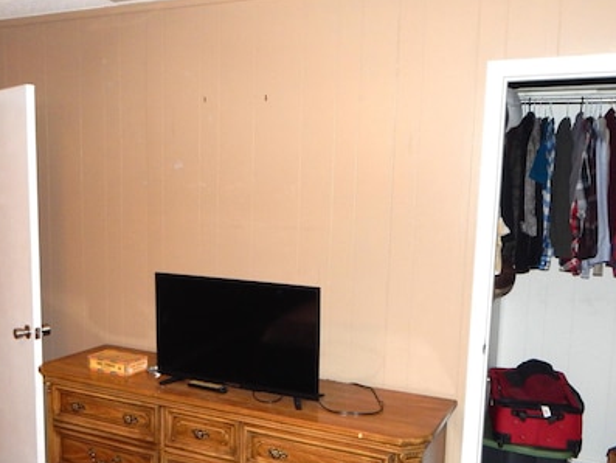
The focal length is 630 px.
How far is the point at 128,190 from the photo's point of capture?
308cm

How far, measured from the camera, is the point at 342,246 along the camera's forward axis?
265 centimetres

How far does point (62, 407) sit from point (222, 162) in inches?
51.4

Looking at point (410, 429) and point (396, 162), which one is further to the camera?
point (396, 162)

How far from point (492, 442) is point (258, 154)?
1.93 metres

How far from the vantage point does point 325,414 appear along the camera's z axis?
2.30 meters

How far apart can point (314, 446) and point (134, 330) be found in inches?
49.9

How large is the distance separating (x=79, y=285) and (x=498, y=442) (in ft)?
7.62

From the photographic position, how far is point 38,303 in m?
2.86

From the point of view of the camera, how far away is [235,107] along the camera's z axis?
2.83m

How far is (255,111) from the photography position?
279 centimetres

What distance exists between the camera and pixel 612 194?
121 inches

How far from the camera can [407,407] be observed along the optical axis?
94.1 inches

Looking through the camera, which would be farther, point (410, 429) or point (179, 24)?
point (179, 24)

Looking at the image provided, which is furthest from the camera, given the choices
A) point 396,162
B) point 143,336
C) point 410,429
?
point 143,336

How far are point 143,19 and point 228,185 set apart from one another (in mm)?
892

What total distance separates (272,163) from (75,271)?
1258 millimetres

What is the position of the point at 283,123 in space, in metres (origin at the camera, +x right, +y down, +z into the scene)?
(-0.11, -0.46, 2.74)

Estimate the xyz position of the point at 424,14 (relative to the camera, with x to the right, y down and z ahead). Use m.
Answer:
(0.44, -0.82, 2.50)

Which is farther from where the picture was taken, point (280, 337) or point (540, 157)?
point (540, 157)

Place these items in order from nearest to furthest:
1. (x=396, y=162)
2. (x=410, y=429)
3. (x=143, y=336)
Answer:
(x=410, y=429)
(x=396, y=162)
(x=143, y=336)

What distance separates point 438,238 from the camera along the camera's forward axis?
8.21 ft

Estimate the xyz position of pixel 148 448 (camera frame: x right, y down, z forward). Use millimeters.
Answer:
(-658, 891, 2541)
